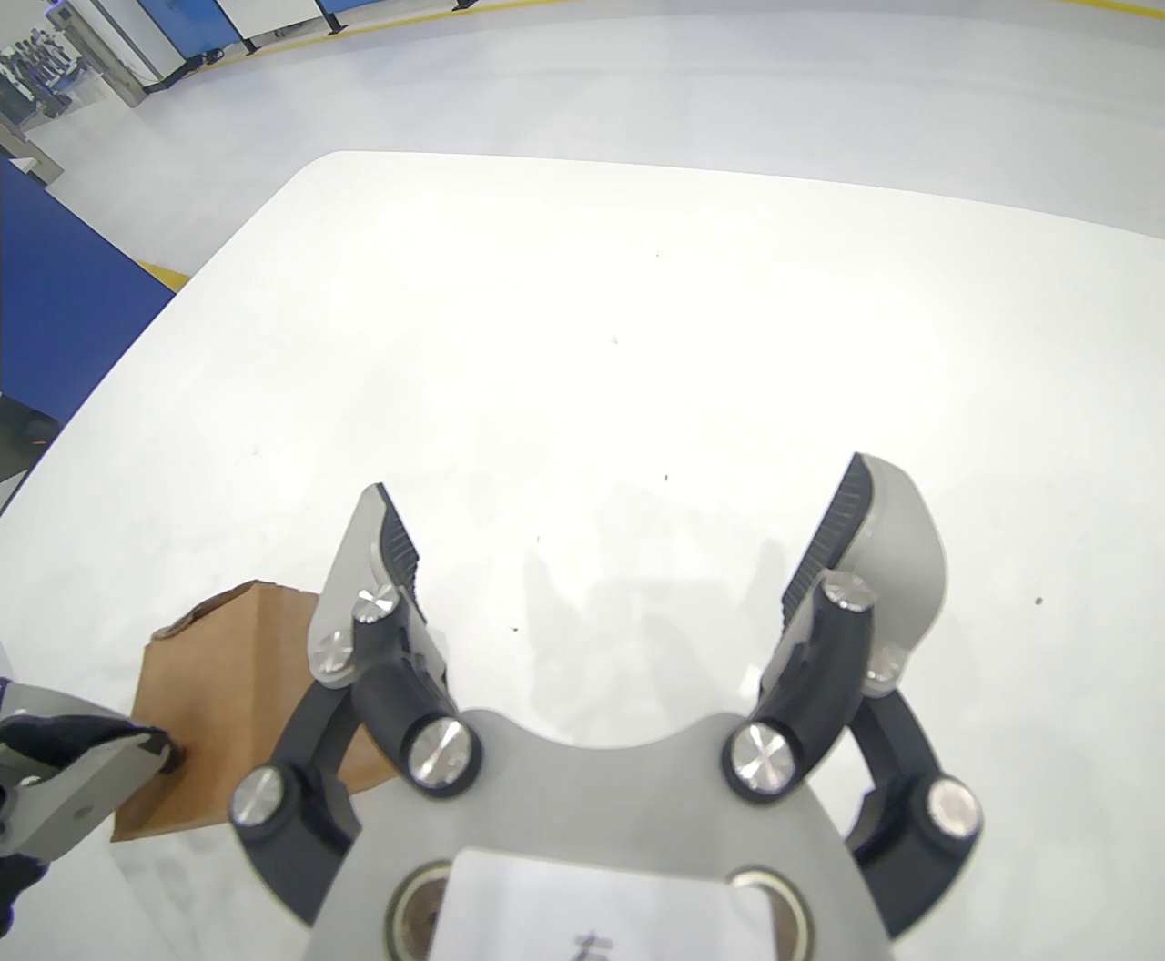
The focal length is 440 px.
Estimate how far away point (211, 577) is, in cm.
27.5
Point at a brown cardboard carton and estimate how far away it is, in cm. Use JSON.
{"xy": [224, 679], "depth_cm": 14.5}
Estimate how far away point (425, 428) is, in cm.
29.1
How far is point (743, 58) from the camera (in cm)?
165.4
